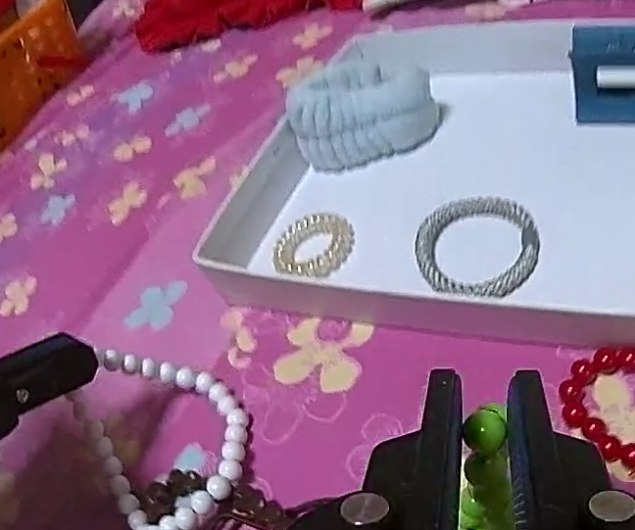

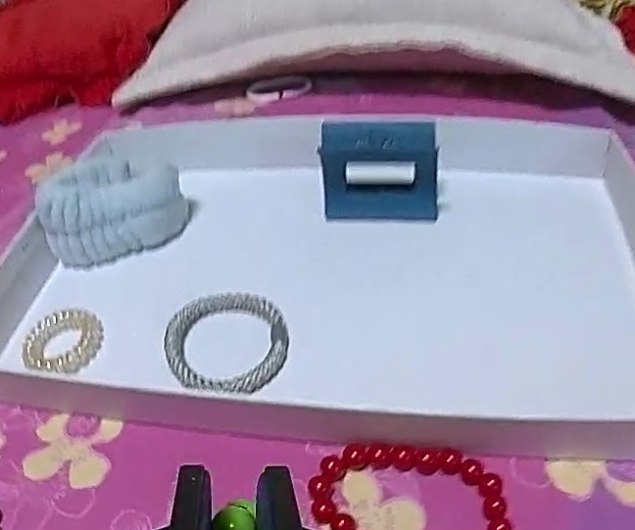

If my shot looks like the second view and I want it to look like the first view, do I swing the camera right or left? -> left
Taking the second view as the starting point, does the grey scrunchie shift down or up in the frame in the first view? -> up
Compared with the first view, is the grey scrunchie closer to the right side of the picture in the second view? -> no
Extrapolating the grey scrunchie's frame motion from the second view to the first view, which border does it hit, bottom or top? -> top
